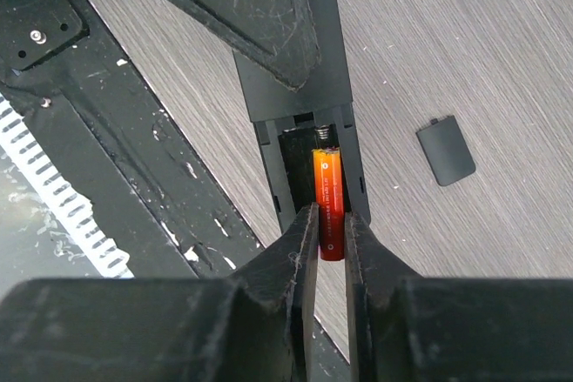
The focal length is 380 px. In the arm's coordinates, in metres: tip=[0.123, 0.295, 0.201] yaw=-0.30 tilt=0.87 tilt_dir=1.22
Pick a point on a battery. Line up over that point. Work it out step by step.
Battery: at (327, 162)
Spot straight below the gripper: (322, 189)
Error right in the picture: about -0.001 m
Error up in the picture: about 0.022 m
Picture right, in the arm's axes = (cos(yaw), sin(yaw)) = (cos(-0.30), sin(-0.30)) = (0.955, -0.296)
Picture up, in the arm's axes = (-sin(yaw), cos(yaw)) = (0.296, 0.955)
Move = error right * picture right + error up * picture up = -0.001 * (0.955, -0.296) + 0.022 * (0.296, 0.955) = (0.006, 0.021) m
New position = tip + move = (0.123, 0.295) + (0.006, 0.021) = (0.129, 0.316) m
Distance to move = sqrt(0.006^2 + 0.021^2) = 0.022 m
Lined up to begin with (within 0.02 m)? 0.022 >= 0.02, so no
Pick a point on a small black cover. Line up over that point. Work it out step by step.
Small black cover: at (443, 143)
Spot straight below the gripper: (322, 189)
Error right in the picture: about 0.109 m
Error up in the picture: about 0.042 m
Picture right, in the arm's axes = (cos(yaw), sin(yaw)) = (cos(-0.30), sin(-0.30)) = (0.955, -0.296)
Picture up, in the arm's axes = (-sin(yaw), cos(yaw)) = (0.296, 0.955)
Move = error right * picture right + error up * picture up = 0.109 * (0.955, -0.296) + 0.042 * (0.296, 0.955) = (0.117, 0.008) m
New position = tip + move = (0.123, 0.295) + (0.117, 0.008) = (0.240, 0.303) m
Distance to move = sqrt(0.117^2 + 0.008^2) = 0.117 m
Lined up to begin with (within 0.02 m)? 0.117 >= 0.02, so no
